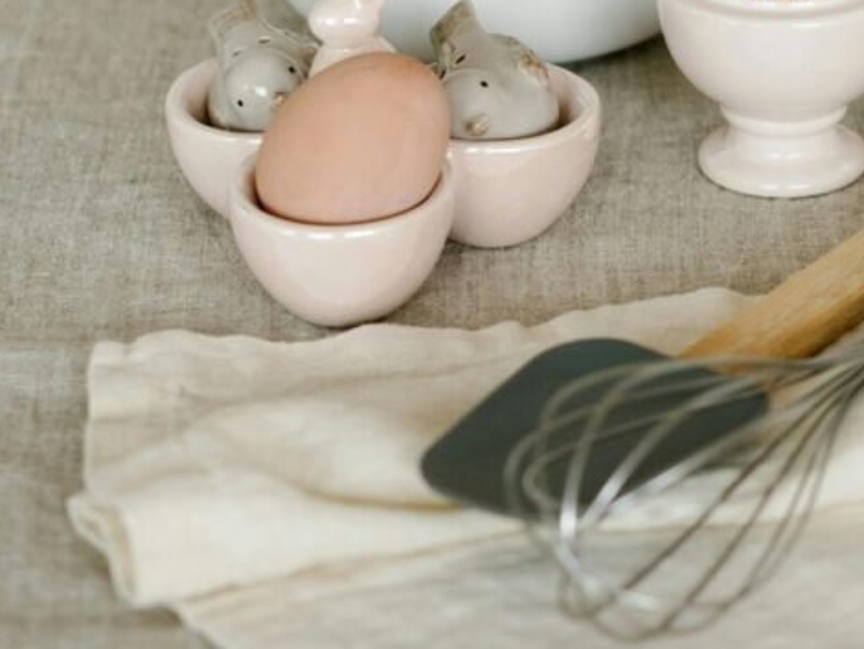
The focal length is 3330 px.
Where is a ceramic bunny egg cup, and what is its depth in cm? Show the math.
Pixel: (469, 166)
Opposite edges: (168, 135), (598, 138)
Size in pixels = sqrt((598 - 168)**2 + (138 - 135)**2) = 430 px
True size ~ 12.3 cm
Distance = focal length * true size / size in pixels = 3330 * 12.3 / 430 = 95.3 cm
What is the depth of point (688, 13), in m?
0.980
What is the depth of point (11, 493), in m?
0.860
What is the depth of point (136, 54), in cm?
110.6
